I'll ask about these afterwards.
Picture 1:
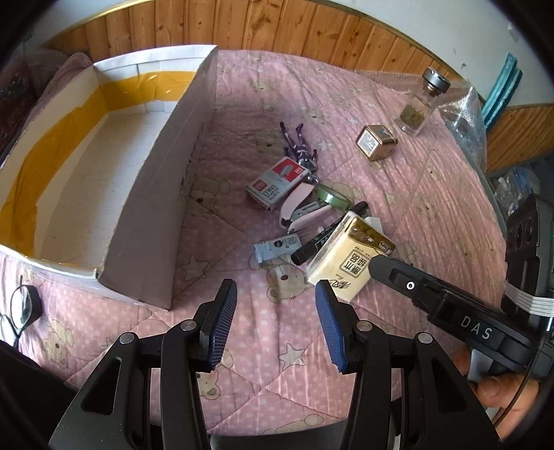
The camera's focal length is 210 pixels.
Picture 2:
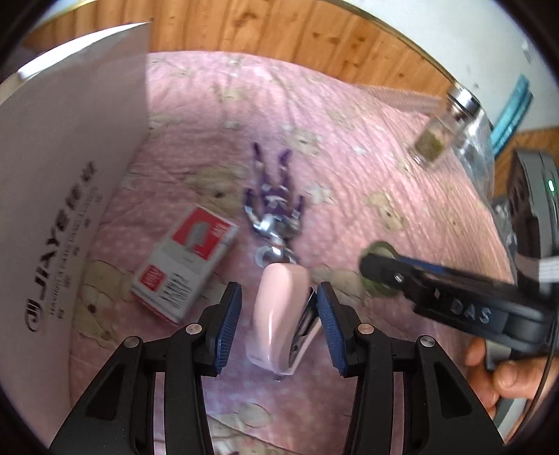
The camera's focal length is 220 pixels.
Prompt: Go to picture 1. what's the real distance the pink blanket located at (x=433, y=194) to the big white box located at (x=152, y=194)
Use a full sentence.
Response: Measured point to point, the pink blanket located at (x=433, y=194) and the big white box located at (x=152, y=194) are 439 mm apart.

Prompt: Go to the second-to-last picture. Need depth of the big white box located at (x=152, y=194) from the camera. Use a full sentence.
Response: The distance from the camera to the big white box located at (x=152, y=194) is 119 mm.

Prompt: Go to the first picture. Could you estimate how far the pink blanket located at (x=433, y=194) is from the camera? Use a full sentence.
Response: By my estimate, the pink blanket located at (x=433, y=194) is 326 mm from the camera.

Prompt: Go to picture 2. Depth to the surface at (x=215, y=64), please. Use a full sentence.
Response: The camera's distance to the surface at (x=215, y=64) comes out to 321 mm.

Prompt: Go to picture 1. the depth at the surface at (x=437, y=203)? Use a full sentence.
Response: By my estimate, the surface at (x=437, y=203) is 319 mm from the camera.

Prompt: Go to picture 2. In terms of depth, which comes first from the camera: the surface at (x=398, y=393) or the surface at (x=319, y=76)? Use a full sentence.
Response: Between the surface at (x=398, y=393) and the surface at (x=319, y=76), the lens is nearest to the surface at (x=398, y=393).

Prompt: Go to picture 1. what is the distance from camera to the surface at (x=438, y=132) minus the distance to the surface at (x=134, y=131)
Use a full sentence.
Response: The surface at (x=438, y=132) sits deeper in the scene than the surface at (x=134, y=131), by 221 mm.

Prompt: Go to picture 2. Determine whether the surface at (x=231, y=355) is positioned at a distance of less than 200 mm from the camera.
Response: Yep

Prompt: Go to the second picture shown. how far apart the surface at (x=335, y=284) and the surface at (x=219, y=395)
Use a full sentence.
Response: The segment joining the surface at (x=335, y=284) and the surface at (x=219, y=395) has a length of 110 mm.

